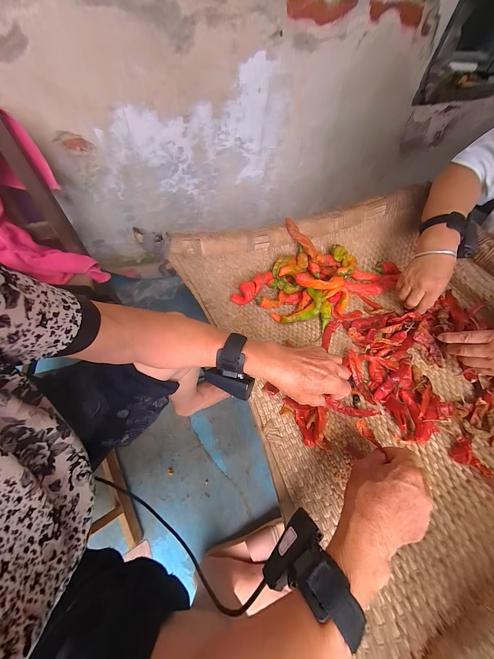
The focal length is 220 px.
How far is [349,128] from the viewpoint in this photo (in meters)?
0.723

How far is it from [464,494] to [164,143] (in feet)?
3.131

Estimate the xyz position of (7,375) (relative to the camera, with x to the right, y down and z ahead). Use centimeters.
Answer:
(-21.2, 4.1, 19.3)

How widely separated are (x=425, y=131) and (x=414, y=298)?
0.945 meters

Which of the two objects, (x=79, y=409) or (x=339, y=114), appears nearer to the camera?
(x=79, y=409)

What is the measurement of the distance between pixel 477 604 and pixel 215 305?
1.580ft

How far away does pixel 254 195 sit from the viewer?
0.818 metres

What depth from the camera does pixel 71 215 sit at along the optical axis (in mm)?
639

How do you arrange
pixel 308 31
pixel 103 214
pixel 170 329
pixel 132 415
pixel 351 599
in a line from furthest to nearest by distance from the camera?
1. pixel 103 214
2. pixel 308 31
3. pixel 132 415
4. pixel 170 329
5. pixel 351 599

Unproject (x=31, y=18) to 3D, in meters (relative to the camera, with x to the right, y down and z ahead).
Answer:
(-0.401, -0.578, 0.405)

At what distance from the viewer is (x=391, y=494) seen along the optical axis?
0.219 m

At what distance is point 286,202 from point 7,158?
821 millimetres

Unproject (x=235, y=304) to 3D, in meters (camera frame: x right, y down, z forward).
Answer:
(-0.022, -0.050, 0.434)

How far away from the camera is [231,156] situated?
0.678 metres

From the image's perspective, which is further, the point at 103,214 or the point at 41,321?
the point at 103,214

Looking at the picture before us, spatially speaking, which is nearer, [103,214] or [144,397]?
[144,397]

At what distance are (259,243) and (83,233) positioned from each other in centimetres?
60.2

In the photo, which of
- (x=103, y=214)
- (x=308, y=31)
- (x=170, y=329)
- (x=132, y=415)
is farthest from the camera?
(x=103, y=214)

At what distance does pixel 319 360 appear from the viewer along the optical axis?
292 millimetres

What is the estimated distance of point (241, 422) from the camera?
69.7 cm

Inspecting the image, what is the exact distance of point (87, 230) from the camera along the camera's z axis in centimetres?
68.0

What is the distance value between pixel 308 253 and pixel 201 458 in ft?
2.049

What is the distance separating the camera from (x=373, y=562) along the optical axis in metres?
0.190
